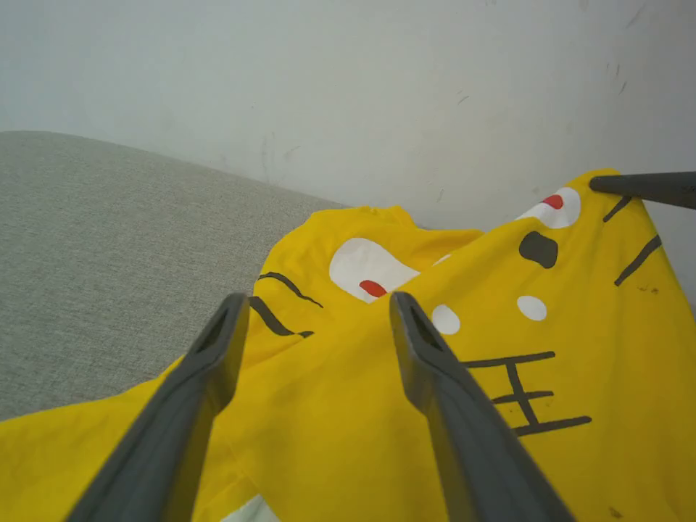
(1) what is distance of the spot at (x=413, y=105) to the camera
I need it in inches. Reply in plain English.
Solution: The depth of the spot at (x=413, y=105) is 18.4 inches.
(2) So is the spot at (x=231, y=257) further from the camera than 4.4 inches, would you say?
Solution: yes
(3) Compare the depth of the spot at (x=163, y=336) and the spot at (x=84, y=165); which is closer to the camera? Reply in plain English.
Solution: In this photo, of the spot at (x=163, y=336) and the spot at (x=84, y=165), the one closer to the camera is the spot at (x=163, y=336).
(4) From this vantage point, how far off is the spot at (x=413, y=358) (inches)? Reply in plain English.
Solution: The camera is separated from the spot at (x=413, y=358) by 3.3 inches.
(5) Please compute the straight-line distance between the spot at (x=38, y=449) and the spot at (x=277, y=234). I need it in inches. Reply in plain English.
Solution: In the real scene, the spot at (x=38, y=449) and the spot at (x=277, y=234) are separated by 7.9 inches, point to point.
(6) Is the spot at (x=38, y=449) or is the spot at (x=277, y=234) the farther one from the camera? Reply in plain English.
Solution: Between the spot at (x=38, y=449) and the spot at (x=277, y=234), the greater distance from the camera belongs to the spot at (x=277, y=234).
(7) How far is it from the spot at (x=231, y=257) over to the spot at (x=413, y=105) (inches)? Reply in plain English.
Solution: distance from the spot at (x=231, y=257) to the spot at (x=413, y=105) is roughly 13.2 inches
